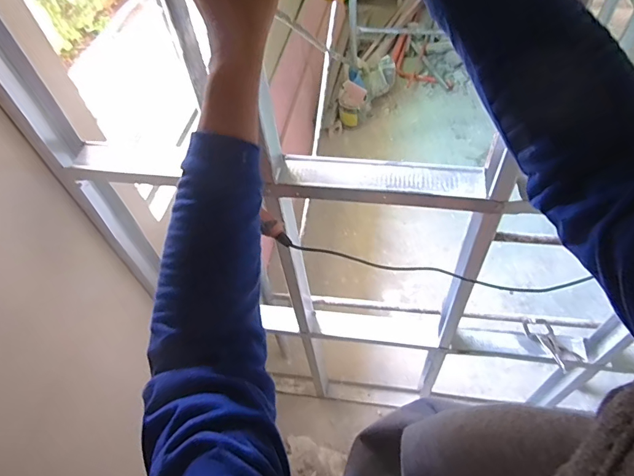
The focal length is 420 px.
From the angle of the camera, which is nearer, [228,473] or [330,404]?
[228,473]

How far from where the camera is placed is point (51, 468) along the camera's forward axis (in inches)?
35.61

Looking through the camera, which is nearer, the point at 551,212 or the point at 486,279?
the point at 551,212

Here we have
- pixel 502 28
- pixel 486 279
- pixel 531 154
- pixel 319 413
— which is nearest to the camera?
pixel 502 28

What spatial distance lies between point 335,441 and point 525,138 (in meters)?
1.565

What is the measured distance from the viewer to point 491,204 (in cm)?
67.8

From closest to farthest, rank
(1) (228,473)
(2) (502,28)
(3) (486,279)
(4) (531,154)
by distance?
(1) (228,473) < (2) (502,28) < (4) (531,154) < (3) (486,279)

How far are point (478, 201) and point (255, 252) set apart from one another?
0.454m

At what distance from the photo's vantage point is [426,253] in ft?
7.130

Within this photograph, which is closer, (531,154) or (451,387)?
(531,154)

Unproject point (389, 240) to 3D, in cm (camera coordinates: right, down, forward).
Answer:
(37.4, 1.2, 215.8)

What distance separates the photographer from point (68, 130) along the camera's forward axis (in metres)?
0.836

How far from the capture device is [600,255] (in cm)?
29.1

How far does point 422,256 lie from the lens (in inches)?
85.23

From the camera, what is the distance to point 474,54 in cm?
30.8

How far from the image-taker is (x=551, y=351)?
1.104m

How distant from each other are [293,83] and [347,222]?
3.345 ft

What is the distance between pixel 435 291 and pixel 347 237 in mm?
551

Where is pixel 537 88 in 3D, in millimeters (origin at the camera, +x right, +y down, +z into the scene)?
(159, -107, 297)

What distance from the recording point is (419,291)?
2033 millimetres

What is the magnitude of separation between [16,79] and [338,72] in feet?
7.437

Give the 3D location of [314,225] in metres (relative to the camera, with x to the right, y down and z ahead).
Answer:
(-0.012, -0.064, 2.177)

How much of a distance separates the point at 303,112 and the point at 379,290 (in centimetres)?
139.1
